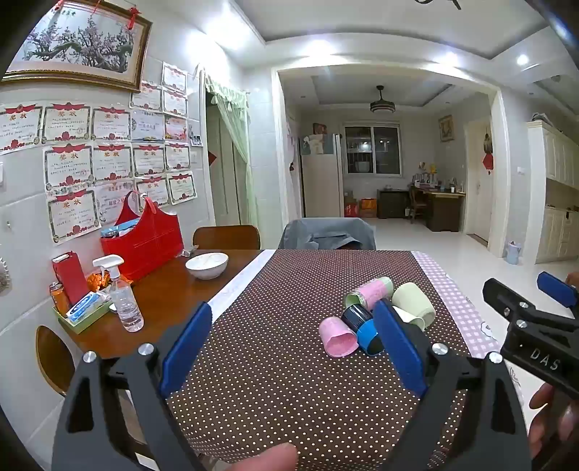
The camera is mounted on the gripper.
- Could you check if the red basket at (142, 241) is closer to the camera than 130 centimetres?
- yes
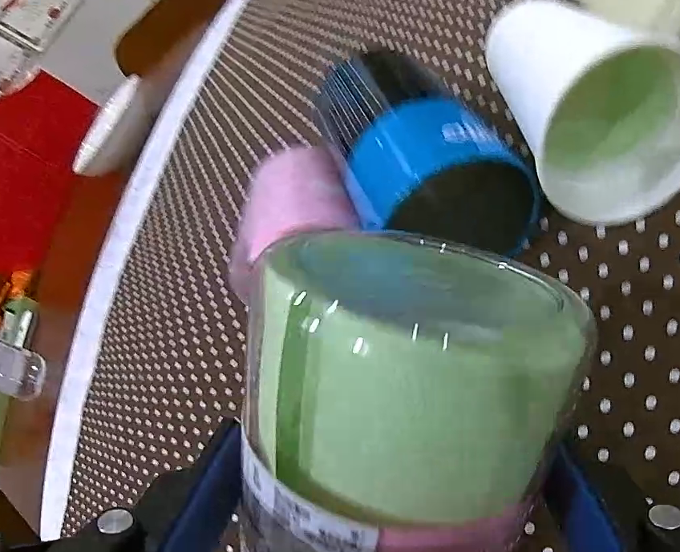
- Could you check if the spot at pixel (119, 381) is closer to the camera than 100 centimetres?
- yes
